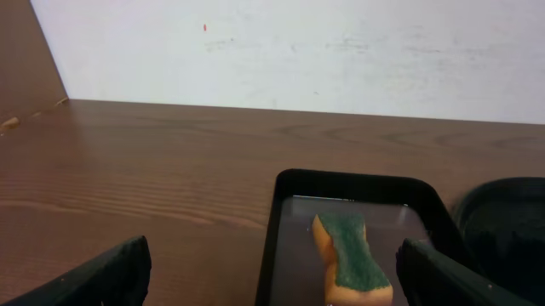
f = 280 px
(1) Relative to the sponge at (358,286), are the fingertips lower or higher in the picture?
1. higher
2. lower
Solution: 1
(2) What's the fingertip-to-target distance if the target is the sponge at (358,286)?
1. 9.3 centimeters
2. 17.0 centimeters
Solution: 2
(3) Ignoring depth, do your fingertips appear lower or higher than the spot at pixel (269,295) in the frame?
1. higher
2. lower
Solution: 1
